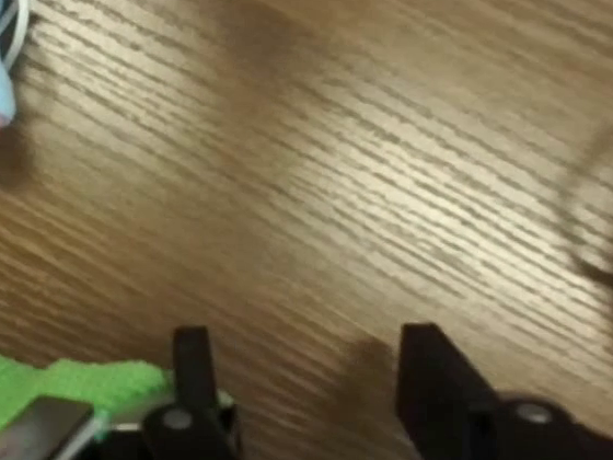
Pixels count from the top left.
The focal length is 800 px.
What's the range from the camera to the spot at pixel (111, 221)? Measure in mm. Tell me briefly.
184 mm or so.
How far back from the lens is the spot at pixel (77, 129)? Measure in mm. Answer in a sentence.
Its depth is about 186 mm.
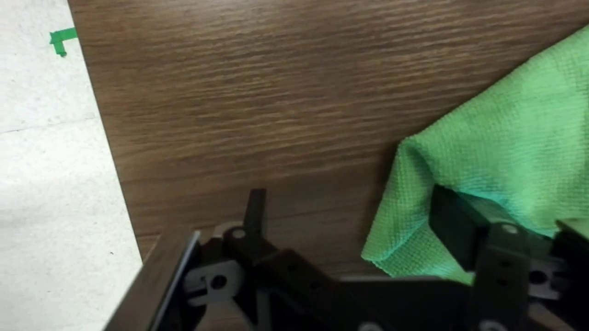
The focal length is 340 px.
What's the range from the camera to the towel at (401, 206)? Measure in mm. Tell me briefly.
159 mm or so.
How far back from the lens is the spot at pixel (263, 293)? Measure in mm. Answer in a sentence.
Its depth is about 103 mm.
